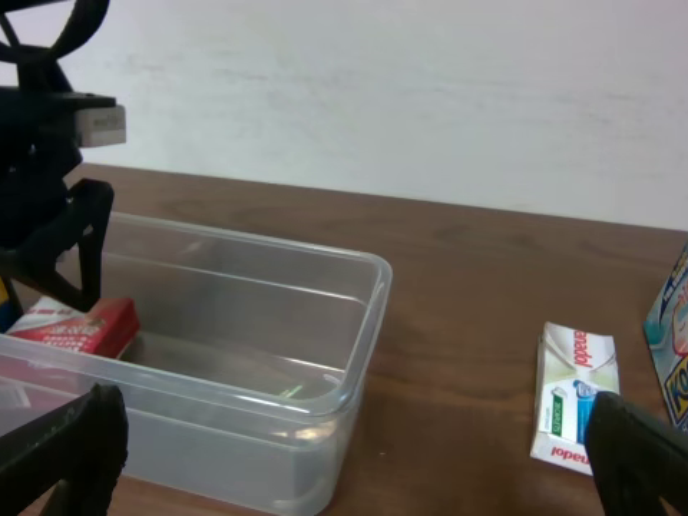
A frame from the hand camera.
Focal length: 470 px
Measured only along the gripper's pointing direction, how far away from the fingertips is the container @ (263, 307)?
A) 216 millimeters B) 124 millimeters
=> A
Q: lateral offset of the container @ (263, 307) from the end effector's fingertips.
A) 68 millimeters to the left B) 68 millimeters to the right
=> A
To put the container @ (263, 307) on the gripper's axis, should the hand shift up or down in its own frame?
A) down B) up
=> A
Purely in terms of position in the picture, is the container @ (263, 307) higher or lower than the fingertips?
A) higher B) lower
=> A
